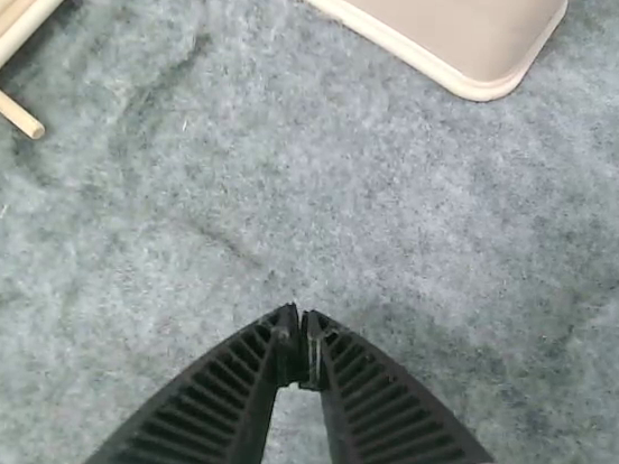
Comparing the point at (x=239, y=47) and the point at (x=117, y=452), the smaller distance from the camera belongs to the point at (x=117, y=452).
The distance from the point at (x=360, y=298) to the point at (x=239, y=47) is 102 millimeters.
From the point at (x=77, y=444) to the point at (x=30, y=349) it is 31 millimeters.
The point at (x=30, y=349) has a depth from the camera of 153 millimeters.
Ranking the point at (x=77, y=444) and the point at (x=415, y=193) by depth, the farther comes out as the point at (x=415, y=193).
